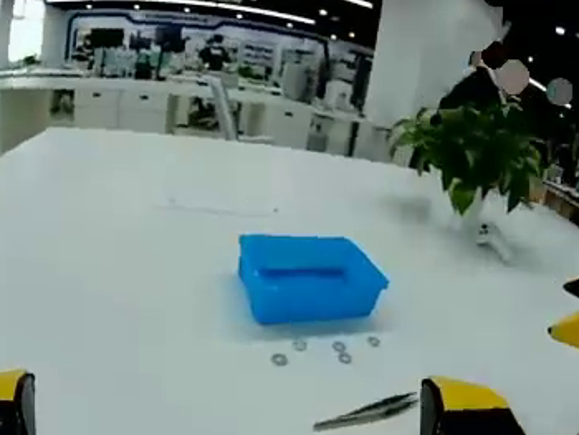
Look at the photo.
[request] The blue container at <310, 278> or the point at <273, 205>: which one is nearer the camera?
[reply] The blue container at <310, 278>.
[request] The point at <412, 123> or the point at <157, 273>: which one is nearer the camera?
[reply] The point at <157, 273>.
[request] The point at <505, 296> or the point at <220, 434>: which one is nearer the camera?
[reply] The point at <220, 434>.
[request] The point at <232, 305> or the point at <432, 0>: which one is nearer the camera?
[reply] The point at <232, 305>.
